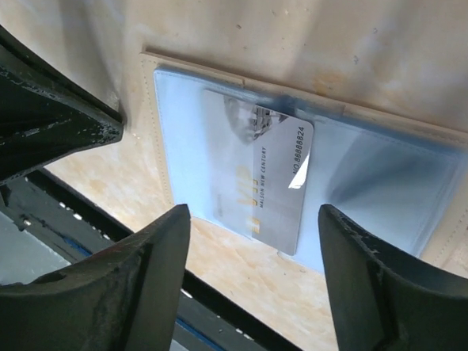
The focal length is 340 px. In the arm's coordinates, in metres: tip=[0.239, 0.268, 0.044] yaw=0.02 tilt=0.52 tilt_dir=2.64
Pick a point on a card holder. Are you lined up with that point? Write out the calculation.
Card holder: at (397, 168)
Where the gripper would land: (279, 175)
Gap right in the picture: about 0.051 m
Gap up in the picture: about 0.021 m
Picture right, in the arm's axes = (cos(yaw), sin(yaw)) = (cos(0.02), sin(0.02)) = (1.000, 0.020)
Picture up, in the arm's axes = (-sin(yaw), cos(yaw)) = (-0.020, 1.000)
Move = gap right * picture right + gap up * picture up = 0.051 * (1.000, 0.020) + 0.021 * (-0.020, 1.000) = (0.051, 0.022) m
Target = tip + move = (0.239, 0.268) + (0.051, 0.022) = (0.290, 0.290) m
Distance to move = sqrt(0.051^2 + 0.022^2) = 0.056 m
Lined up (within 0.02 m)? 0.056 >= 0.02, so no
